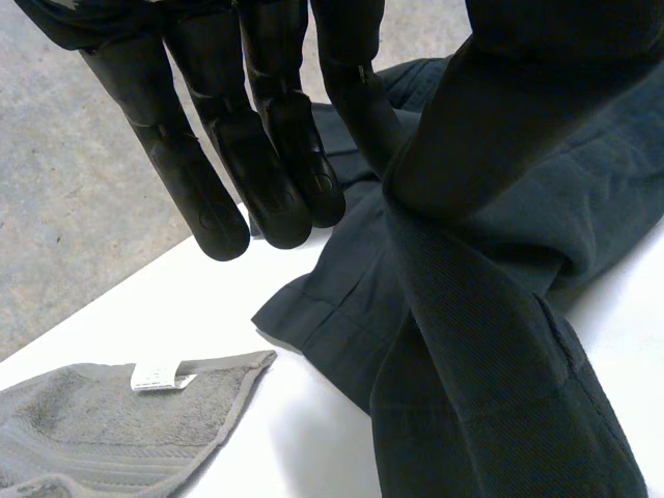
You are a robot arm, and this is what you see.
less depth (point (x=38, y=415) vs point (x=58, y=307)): Point (x=38, y=415).
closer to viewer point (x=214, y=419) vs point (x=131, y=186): Point (x=214, y=419).
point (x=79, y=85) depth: 55.3 centimeters.
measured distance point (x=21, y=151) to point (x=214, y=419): 52.0 centimeters.
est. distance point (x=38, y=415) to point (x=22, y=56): 46.9 centimeters.
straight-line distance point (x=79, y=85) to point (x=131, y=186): 14.7 centimeters.
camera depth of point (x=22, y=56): 51.9 centimeters.
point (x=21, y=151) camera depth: 53.5 centimeters.
